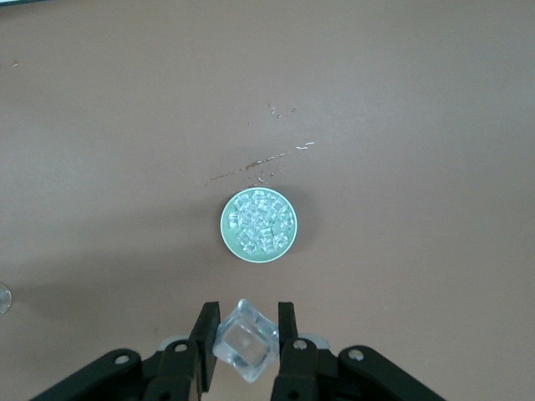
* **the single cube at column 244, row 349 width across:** 3.0 cm
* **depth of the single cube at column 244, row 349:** 14.7 cm
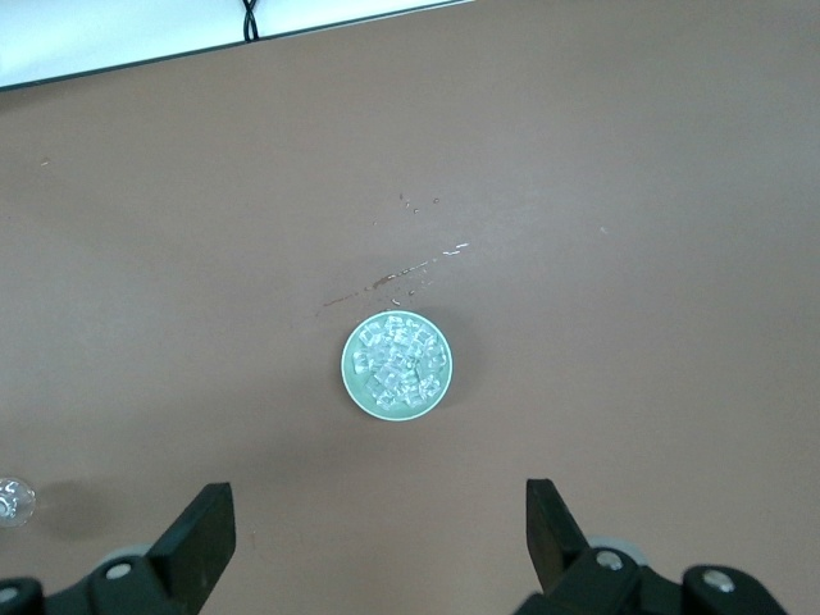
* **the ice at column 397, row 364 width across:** 11.4 cm
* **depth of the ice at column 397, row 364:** 61.7 cm
